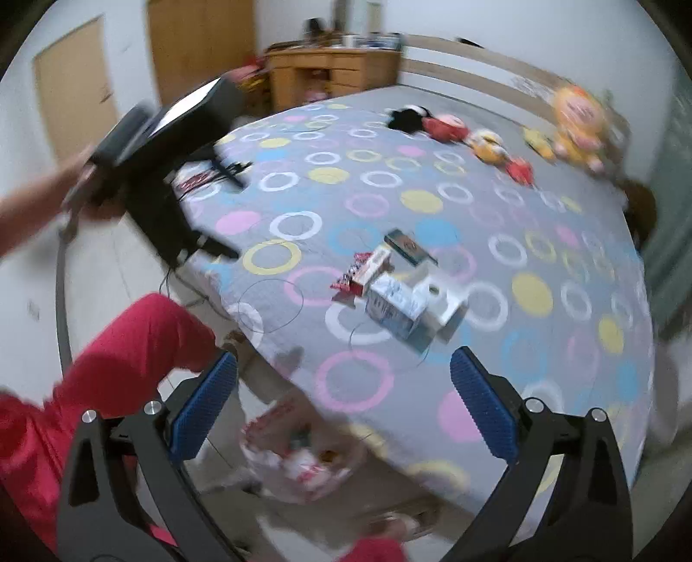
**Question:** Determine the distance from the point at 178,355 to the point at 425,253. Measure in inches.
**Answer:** 21.2 inches or so.

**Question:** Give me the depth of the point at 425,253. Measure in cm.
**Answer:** 50.8 centimeters or so.

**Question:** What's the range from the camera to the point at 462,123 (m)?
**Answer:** Looks like 0.928 meters.

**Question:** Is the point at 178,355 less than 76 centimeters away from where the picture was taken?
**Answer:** yep

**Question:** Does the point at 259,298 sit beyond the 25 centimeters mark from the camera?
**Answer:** yep

